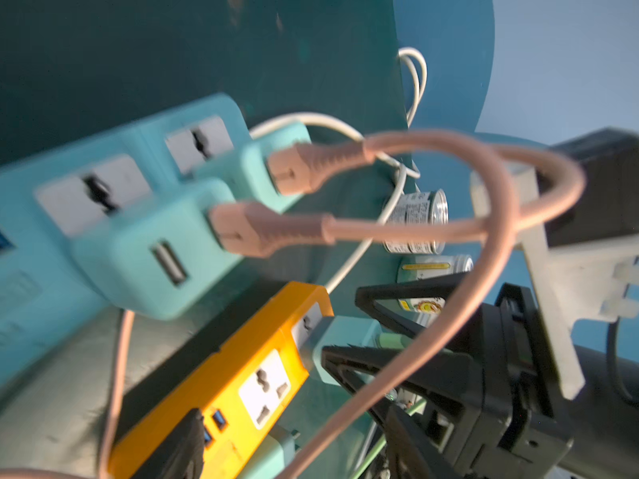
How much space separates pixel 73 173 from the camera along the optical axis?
0.086 metres

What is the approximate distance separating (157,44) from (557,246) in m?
0.193

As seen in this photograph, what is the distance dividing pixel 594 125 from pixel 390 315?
0.369 m

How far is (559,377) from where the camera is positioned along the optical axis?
122 millimetres

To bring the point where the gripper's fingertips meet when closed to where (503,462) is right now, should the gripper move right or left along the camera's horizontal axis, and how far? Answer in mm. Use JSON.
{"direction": "right", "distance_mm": 86}

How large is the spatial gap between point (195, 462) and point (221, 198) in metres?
0.076

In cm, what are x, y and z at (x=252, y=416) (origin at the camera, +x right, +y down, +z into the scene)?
(-3.9, 9.7, 14.7)

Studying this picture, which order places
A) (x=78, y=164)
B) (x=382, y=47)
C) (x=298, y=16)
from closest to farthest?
(x=78, y=164) < (x=298, y=16) < (x=382, y=47)

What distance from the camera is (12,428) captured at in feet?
0.285

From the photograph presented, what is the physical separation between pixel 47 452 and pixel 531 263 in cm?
20.4

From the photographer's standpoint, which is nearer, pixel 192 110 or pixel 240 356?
pixel 192 110

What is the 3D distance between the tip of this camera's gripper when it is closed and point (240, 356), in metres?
0.072

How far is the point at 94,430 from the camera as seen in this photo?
106 mm

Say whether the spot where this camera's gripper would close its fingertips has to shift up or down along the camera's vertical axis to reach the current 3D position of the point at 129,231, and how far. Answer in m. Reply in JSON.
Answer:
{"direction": "up", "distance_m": 0.059}

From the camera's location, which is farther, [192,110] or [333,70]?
[333,70]

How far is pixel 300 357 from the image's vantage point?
7.12 inches

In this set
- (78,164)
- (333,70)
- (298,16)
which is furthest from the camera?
(333,70)

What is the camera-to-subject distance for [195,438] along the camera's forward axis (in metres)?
0.075

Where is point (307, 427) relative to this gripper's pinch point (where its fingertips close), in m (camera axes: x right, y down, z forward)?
(-0.003, 0.106, 0.145)

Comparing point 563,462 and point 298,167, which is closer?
point 298,167

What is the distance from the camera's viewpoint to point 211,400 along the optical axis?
128mm

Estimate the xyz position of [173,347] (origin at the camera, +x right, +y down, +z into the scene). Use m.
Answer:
(-0.080, 0.056, 0.136)

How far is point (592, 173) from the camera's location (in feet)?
0.314

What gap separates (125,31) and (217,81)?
0.048m

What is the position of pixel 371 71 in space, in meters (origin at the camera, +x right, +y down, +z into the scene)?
(0.057, -0.178, 0.327)

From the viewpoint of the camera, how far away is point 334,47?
0.262 m

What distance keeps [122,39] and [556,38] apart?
438 millimetres
